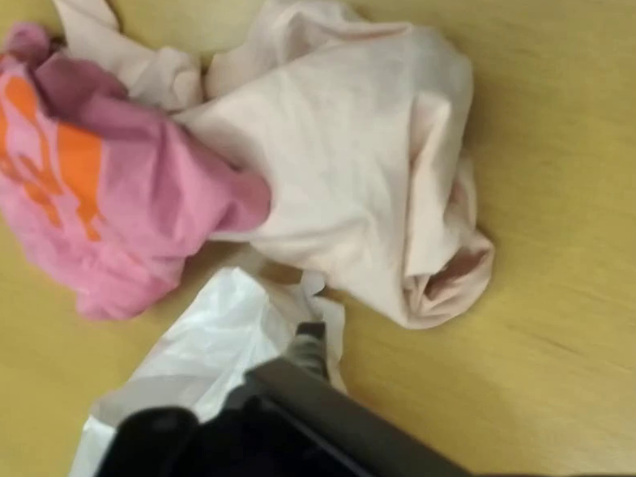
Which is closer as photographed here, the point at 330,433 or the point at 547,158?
the point at 330,433

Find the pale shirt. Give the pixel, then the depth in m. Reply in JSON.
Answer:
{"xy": [331, 144], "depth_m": 0.279}

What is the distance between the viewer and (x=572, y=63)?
28.3 cm

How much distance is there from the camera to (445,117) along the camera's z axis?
25.9cm

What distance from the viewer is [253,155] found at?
0.32m

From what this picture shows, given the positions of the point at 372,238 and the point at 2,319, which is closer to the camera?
the point at 372,238

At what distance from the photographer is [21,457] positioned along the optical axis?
1.985ft

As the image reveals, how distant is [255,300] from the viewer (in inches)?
13.74

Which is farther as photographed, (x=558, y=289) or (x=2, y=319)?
(x=2, y=319)

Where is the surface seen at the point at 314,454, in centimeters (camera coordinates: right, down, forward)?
(0.0, 3.5, 9.6)

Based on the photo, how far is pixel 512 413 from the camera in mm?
340

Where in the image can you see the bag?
[210, 348]

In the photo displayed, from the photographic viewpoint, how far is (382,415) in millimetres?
385

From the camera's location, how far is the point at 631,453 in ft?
1.02

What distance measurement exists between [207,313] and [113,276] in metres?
0.08

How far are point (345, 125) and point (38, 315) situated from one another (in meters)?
0.38

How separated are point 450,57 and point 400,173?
0.06 m

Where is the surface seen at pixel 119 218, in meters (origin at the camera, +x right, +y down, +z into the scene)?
(-0.101, -0.010, 0.316)

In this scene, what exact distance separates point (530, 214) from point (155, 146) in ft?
0.65
